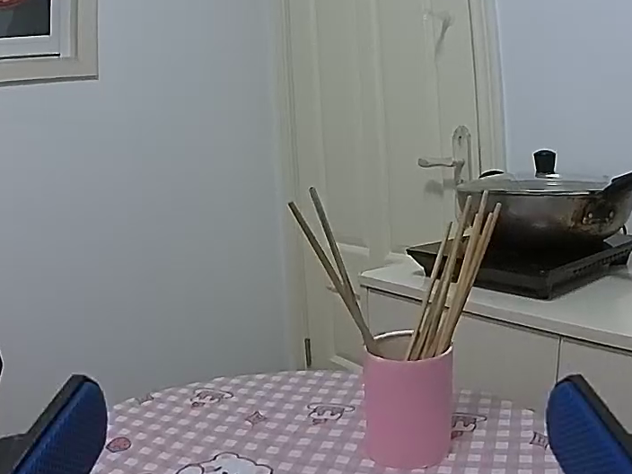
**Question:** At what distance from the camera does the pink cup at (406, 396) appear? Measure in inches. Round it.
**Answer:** 18 in

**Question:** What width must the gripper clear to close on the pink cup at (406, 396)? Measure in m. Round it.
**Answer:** 0.08 m

